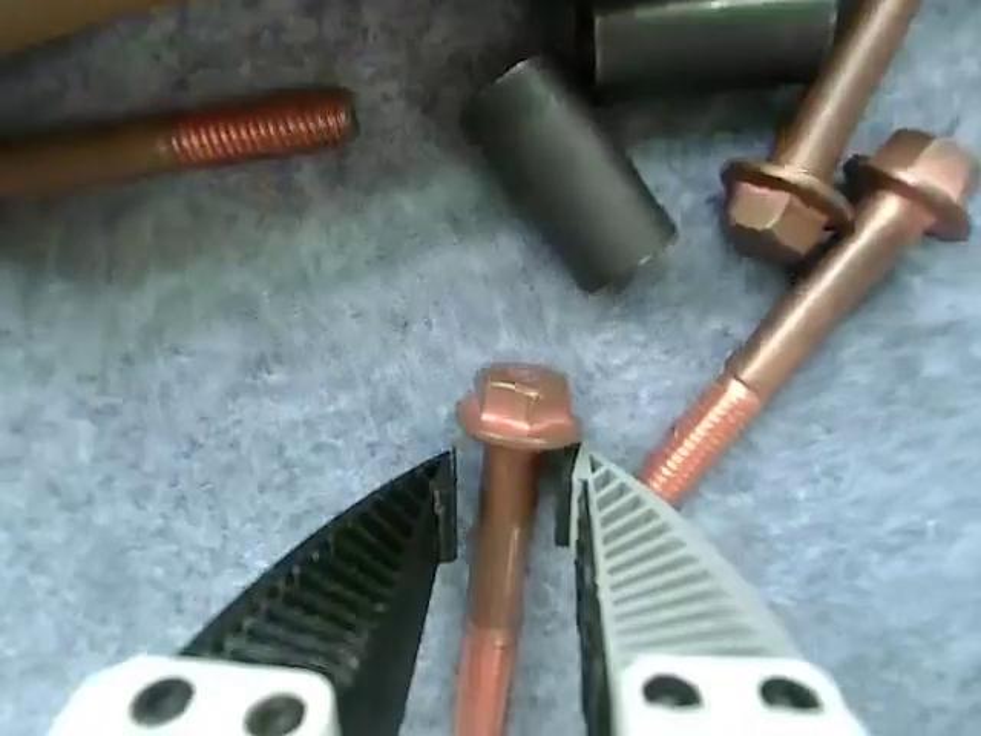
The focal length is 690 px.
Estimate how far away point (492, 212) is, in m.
0.109
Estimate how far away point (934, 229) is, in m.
0.099
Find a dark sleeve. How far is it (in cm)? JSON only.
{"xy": [567, 172], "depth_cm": 9.1}
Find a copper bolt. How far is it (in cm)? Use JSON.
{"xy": [509, 508], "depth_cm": 11.0}
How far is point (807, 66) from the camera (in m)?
0.093
